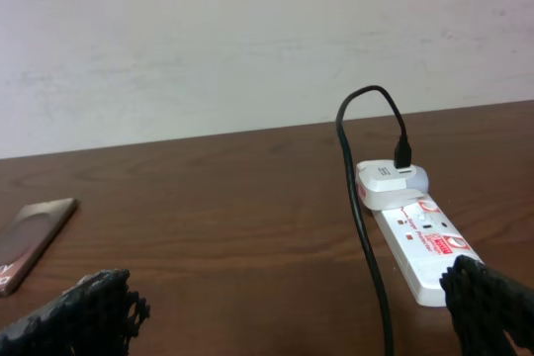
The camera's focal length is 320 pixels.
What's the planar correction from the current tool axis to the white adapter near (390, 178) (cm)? Right 11.4 cm, down 6.8 cm
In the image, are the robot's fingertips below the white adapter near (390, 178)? Yes
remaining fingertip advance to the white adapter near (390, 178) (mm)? 230 mm
